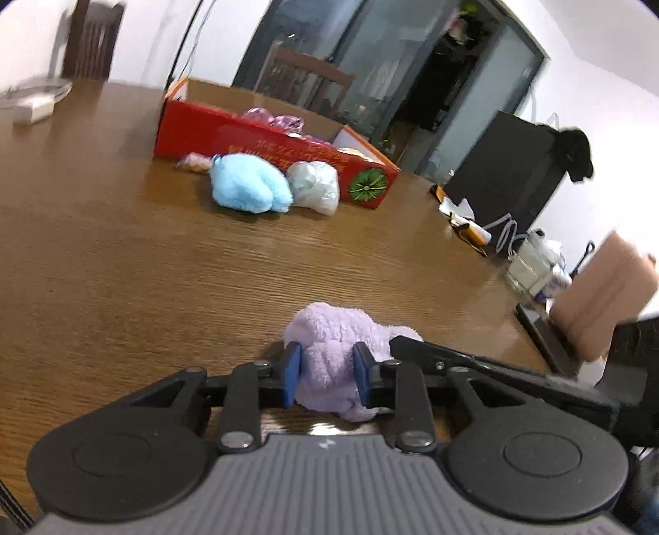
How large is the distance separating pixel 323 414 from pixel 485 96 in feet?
9.573

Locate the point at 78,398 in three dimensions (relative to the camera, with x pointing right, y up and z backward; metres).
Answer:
(-0.117, -0.058, -0.100)

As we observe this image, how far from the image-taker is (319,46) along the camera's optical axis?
1.680m

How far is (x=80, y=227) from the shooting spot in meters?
0.171

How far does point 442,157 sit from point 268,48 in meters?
1.754

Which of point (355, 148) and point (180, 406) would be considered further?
point (355, 148)

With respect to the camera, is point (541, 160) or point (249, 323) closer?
point (249, 323)

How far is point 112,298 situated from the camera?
14.9 centimetres

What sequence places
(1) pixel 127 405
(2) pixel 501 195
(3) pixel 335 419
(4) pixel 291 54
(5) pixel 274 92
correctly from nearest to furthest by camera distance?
(1) pixel 127 405
(3) pixel 335 419
(2) pixel 501 195
(4) pixel 291 54
(5) pixel 274 92

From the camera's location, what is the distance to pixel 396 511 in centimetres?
3.9

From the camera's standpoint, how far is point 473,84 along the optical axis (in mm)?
2025

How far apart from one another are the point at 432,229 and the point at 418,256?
157mm

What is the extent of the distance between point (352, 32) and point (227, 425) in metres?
2.280

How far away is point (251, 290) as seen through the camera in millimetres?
211

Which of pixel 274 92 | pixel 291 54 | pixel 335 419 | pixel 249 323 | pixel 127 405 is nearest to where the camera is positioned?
pixel 127 405

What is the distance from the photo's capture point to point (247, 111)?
0.483m

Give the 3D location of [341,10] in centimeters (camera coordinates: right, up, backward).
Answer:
(9.3, 179.7, -151.1)

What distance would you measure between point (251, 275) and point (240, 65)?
195.7cm

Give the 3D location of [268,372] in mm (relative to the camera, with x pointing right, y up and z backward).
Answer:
(-21, -35, -105)

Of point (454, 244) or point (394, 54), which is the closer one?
point (454, 244)

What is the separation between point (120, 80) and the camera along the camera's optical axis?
3.384ft

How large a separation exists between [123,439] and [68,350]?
108 millimetres

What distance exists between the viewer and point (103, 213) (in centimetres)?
19.3
